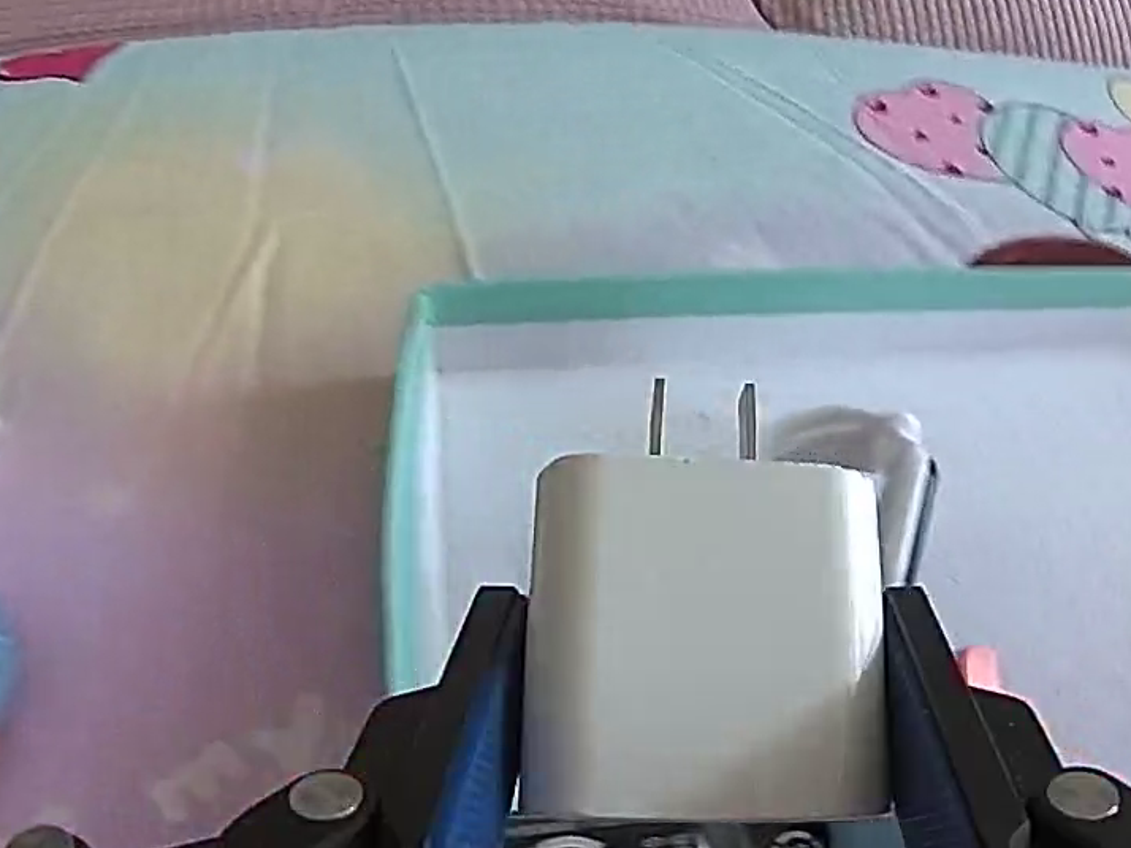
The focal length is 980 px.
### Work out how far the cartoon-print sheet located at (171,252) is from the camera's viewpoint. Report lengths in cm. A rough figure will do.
25

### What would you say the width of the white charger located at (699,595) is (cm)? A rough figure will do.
4

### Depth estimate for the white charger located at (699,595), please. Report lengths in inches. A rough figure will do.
4

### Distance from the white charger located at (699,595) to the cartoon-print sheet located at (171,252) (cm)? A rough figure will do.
22

